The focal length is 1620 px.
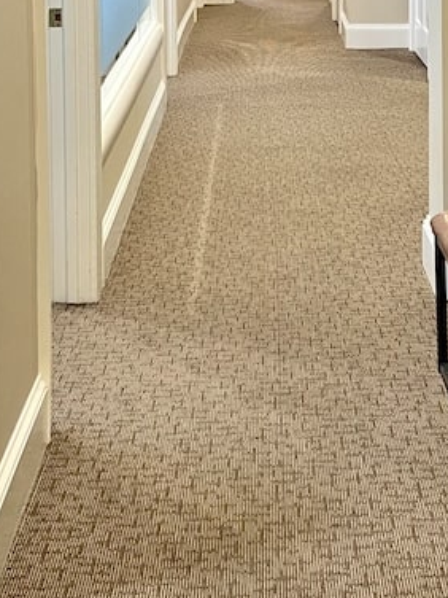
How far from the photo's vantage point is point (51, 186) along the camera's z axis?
5.01m

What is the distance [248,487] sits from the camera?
350 centimetres

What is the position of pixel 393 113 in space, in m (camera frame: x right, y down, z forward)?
(0.92, -1.01, 8.77)

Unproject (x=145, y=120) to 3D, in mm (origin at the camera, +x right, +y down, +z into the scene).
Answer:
(-368, -836, 7545)

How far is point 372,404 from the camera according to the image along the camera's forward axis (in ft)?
13.3

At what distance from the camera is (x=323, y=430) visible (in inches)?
152

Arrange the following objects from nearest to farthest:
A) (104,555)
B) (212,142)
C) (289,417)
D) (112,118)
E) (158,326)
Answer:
(104,555) → (289,417) → (158,326) → (112,118) → (212,142)

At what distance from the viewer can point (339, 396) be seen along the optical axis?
4109mm

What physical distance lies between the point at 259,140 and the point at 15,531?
4.94 metres

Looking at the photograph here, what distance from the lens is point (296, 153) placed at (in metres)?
7.63

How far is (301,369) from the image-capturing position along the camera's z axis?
171 inches

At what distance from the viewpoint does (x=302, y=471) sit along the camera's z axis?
3596 millimetres

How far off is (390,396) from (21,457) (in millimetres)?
1094

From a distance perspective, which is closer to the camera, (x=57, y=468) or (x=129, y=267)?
(x=57, y=468)

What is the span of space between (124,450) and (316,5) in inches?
464

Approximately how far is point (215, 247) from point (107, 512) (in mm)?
2507

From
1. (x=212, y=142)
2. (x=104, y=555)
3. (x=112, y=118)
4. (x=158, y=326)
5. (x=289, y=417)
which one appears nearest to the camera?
(x=104, y=555)

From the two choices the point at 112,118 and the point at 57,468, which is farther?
the point at 112,118

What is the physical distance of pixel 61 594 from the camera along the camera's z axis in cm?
300

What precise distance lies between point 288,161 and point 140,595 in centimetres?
462

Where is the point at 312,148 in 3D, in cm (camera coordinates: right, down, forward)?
(42, -72, 775)

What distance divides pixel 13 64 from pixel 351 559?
3.95 feet

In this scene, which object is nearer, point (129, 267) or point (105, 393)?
point (105, 393)
